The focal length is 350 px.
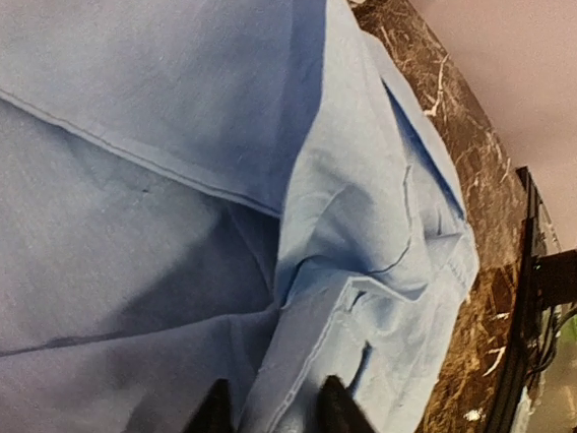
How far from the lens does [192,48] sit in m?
0.138

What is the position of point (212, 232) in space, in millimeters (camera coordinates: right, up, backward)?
(-28, -6, -129)

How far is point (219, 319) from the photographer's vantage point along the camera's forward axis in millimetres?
116

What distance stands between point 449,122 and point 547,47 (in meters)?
0.257

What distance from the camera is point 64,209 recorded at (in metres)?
0.096

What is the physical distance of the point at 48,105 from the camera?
0.097 m

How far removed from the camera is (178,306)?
11.2 centimetres

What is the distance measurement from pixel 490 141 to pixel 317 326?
15.49 inches

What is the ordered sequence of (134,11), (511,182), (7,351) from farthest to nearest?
(511,182), (134,11), (7,351)

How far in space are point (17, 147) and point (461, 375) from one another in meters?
0.293

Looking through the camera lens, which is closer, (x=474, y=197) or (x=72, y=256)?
(x=72, y=256)

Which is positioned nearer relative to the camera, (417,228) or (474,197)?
(417,228)

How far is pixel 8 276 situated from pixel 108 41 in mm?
99

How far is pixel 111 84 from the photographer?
0.115 m

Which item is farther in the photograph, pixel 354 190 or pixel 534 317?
pixel 534 317

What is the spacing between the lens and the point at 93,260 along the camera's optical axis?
0.321 ft

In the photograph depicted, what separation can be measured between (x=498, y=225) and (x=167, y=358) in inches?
13.62

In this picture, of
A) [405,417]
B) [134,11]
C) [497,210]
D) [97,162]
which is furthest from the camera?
[497,210]

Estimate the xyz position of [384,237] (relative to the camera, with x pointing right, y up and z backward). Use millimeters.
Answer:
(33, -7, -116)

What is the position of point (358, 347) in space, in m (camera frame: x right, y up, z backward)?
(0.028, -0.051, -0.130)

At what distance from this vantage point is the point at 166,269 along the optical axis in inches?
4.44

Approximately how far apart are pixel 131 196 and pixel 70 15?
0.282 feet

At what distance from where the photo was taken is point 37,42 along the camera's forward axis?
0.322 ft
